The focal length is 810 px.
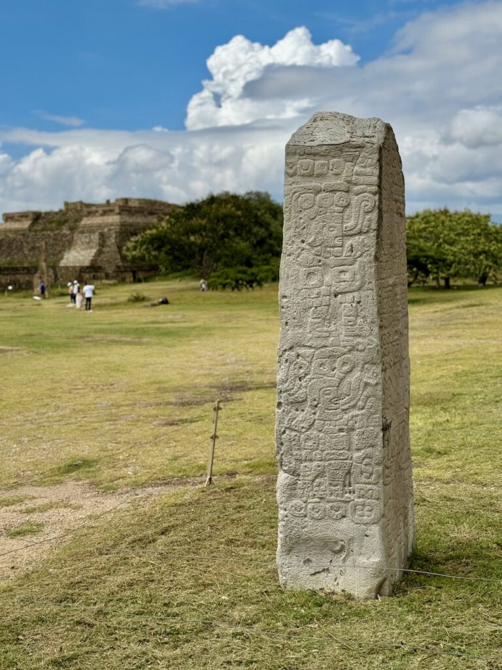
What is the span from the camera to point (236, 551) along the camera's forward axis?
19.3 feet

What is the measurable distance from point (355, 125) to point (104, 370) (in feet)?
38.4

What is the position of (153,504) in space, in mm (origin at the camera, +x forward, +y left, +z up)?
(7293, 875, -1523)

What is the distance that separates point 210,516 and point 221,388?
667 cm

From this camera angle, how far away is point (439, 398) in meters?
10.9

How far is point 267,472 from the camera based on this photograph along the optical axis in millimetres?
8102

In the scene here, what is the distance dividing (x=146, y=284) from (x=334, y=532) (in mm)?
40462

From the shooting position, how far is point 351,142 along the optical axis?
191 inches

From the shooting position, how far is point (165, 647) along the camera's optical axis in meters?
4.43

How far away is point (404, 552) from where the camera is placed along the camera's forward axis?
17.6ft

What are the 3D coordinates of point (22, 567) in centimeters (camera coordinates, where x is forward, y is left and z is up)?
(596, 168, -171)

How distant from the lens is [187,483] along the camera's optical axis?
26.3 ft

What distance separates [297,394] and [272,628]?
4.48 ft

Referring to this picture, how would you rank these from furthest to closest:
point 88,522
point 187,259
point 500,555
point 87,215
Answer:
1. point 87,215
2. point 187,259
3. point 88,522
4. point 500,555

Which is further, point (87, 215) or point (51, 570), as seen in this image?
point (87, 215)

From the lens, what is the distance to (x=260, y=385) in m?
13.3

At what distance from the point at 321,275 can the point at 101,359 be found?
13.2 m

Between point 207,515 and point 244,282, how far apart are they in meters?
28.9

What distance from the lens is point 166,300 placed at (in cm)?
3228

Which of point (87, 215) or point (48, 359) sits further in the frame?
point (87, 215)

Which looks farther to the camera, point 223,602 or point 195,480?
point 195,480

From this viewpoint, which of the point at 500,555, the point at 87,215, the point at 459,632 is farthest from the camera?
the point at 87,215

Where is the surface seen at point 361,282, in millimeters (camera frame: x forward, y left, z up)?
(4824, -657, 310)
